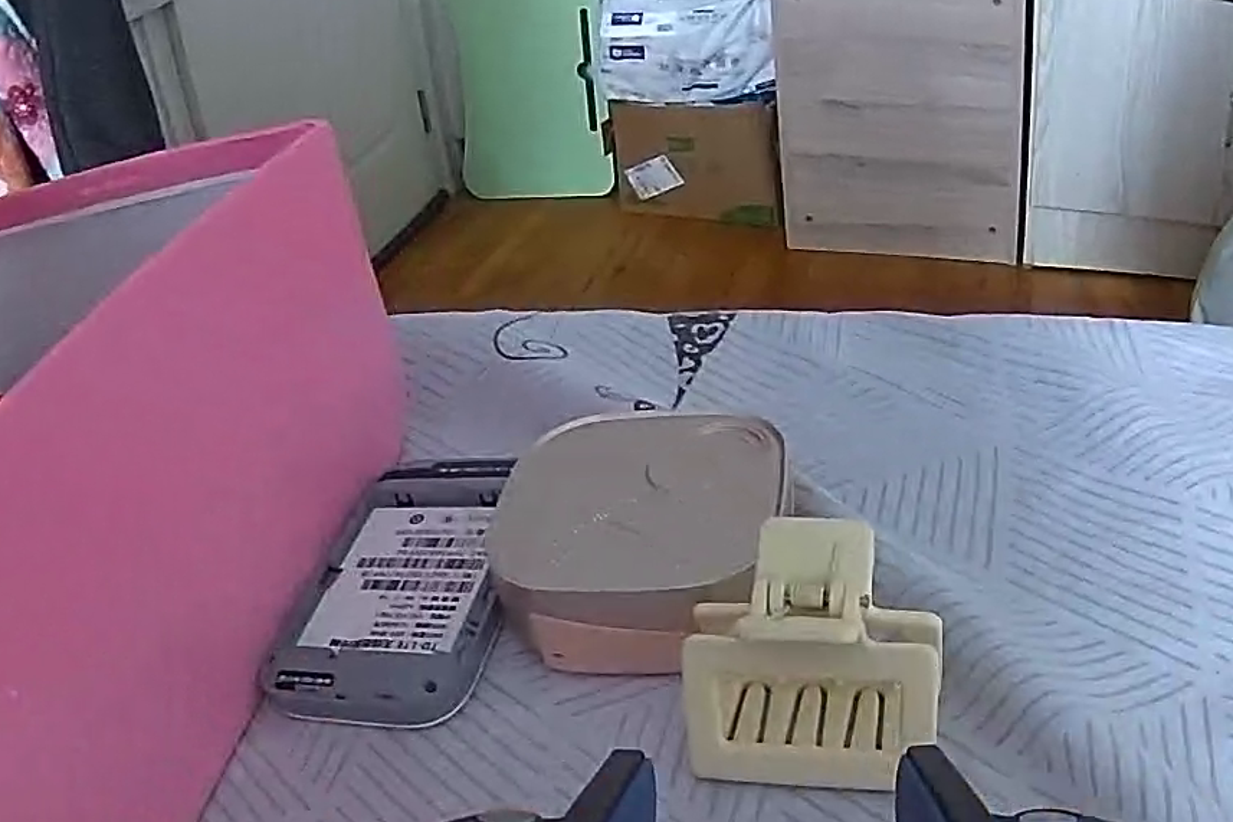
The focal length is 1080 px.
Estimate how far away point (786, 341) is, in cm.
35.3
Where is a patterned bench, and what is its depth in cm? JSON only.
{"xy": [1145, 547], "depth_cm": 26.4}
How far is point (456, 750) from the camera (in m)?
0.23
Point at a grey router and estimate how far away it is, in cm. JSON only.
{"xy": [390, 612], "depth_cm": 26.4}
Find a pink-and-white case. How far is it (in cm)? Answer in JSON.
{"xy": [642, 547], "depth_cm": 24.3}
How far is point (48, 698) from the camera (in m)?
0.18
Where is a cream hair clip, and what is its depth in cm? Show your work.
Position in the image: (815, 684)
Endpoints: (804, 788), (821, 518)
Span in the image = √((821 - 804)² + (788 - 518)²) = 271 px
True span ≈ 5.5 cm
Depth = focal length × true span / span in the image = 1080 × 5.5 / 271 = 21.9 cm
